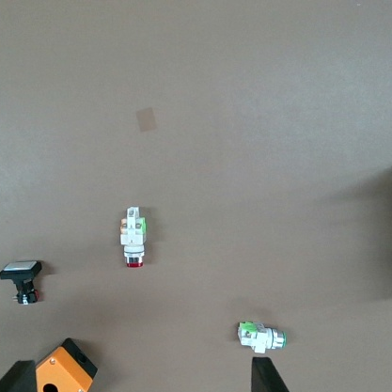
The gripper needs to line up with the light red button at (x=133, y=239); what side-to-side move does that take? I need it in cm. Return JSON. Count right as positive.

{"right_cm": -3.8}

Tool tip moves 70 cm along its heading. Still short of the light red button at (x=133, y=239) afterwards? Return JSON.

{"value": false}

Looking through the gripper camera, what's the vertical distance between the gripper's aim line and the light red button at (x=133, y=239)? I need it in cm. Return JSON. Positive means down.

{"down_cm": -2.0}

